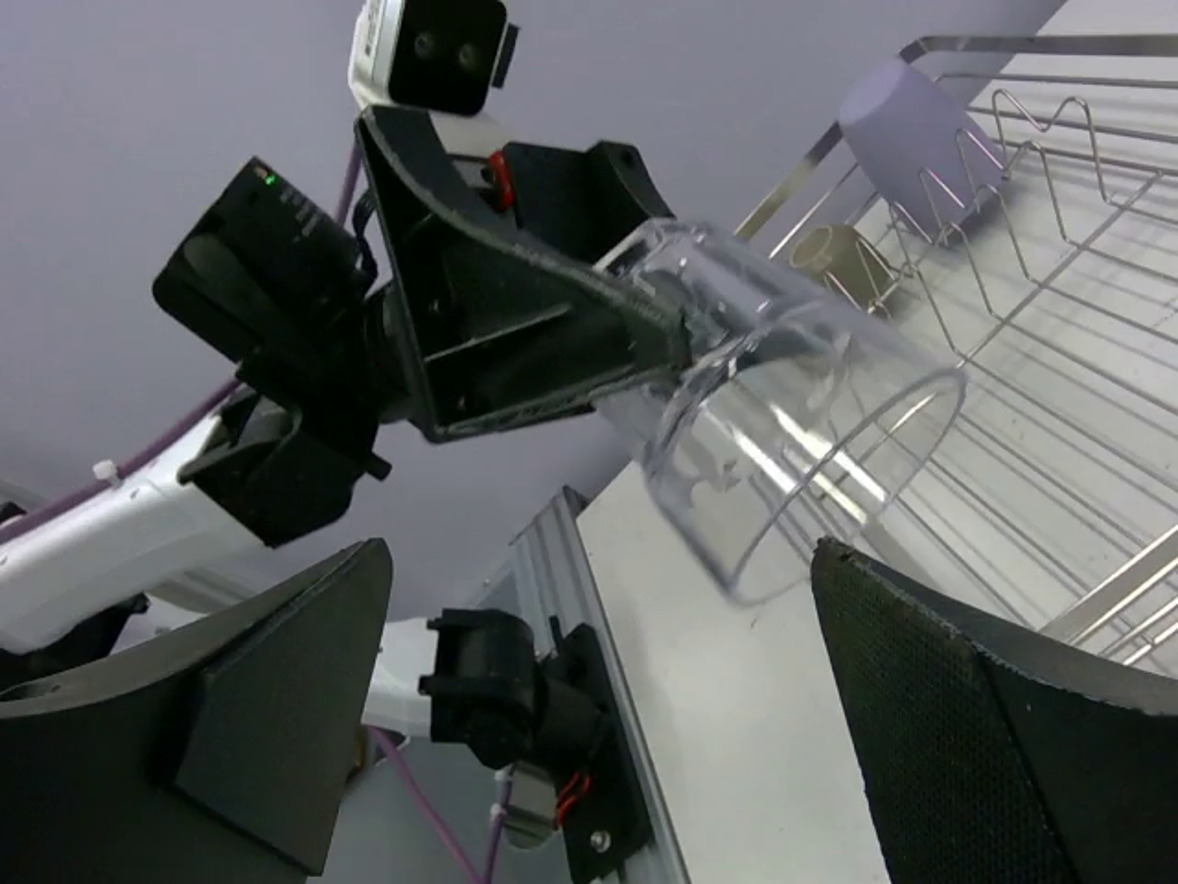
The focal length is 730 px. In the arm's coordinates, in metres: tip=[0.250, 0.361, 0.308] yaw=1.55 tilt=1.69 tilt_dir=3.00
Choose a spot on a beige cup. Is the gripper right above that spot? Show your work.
Beige cup: pixel (840, 266)
Going straight down, the gripper lands: below the picture
Gap right in the picture ≈ 0.031 m
Gap up in the picture ≈ 0.383 m
Picture right, in the arm's axes = (cos(yaw), sin(yaw)) = (cos(1.55), sin(1.55)) = (0.021, 1.000)
Picture up, in the arm's axes = (-sin(yaw), cos(yaw)) = (-1.000, 0.021)
Move = gap right · picture right + gap up · picture up = 0.031 · (0.021, 1.000) + 0.383 · (-1.000, 0.021) = (-0.382, 0.039) m
Goal = tip + move = (0.250, 0.361) + (-0.382, 0.039) = (-0.132, 0.400) m
Length of the move = √((-0.382)² + 0.039²) = 0.384 m
Lined up (within 0.02 m)? 0.384 ≥ 0.02, so no
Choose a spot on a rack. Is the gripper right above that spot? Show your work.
Rack: pixel (1068, 295)
Going straight down, the gripper lands: below the picture
Gap right in the picture ≈ 0.128 m
Gap up in the picture ≈ 0.292 m
Picture right, in the arm's axes = (cos(yaw), sin(yaw)) = (cos(1.55), sin(1.55)) = (0.021, 1.000)
Picture up, in the arm's axes = (-sin(yaw), cos(yaw)) = (-1.000, 0.021)
Move = gap right · picture right + gap up · picture up = 0.128 · (0.021, 1.000) + 0.292 · (-1.000, 0.021) = (-0.289, 0.134) m
Goal = tip + move = (0.250, 0.361) + (-0.289, 0.134) = (-0.039, 0.495) m
Length of the move = √((-0.289)² + 0.134²) = 0.319 m
Lined up (within 0.02 m)? 0.319 ≥ 0.02, so no
